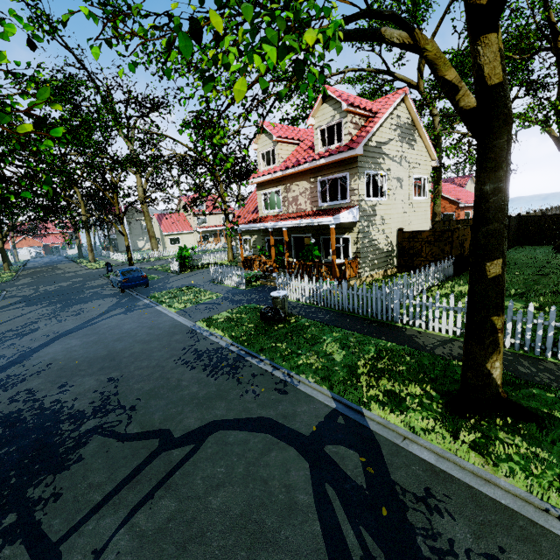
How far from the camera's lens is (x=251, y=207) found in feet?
74.9

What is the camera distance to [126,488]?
410 centimetres

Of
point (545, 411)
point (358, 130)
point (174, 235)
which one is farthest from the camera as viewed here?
point (174, 235)

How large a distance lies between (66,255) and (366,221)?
79.6m

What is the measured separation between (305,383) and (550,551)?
4.14 m

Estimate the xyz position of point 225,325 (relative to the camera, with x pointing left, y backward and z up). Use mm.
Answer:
(2013, -10305, -1691)

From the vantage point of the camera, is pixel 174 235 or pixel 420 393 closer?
pixel 420 393

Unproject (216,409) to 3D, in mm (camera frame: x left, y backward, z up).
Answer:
(1296, -5719, -2654)

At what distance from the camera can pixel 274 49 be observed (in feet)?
5.93

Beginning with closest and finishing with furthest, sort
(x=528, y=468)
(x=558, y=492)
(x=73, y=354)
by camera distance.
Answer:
(x=558, y=492)
(x=528, y=468)
(x=73, y=354)

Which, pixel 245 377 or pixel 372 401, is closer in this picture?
pixel 372 401

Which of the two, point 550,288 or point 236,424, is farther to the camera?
point 550,288

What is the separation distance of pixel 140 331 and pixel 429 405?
9.87 meters

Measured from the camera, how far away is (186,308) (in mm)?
13250

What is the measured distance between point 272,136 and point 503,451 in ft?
56.7

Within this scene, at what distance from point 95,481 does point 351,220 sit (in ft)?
40.1

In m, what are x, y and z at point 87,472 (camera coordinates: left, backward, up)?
(3.06, -4.44, -3.06)

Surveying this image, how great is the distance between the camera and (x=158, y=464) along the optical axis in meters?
4.49

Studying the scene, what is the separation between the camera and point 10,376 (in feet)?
26.0

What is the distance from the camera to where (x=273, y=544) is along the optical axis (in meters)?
3.23

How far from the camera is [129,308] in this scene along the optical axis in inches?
561

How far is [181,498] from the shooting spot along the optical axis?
388cm

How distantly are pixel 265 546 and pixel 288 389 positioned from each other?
3.09 meters
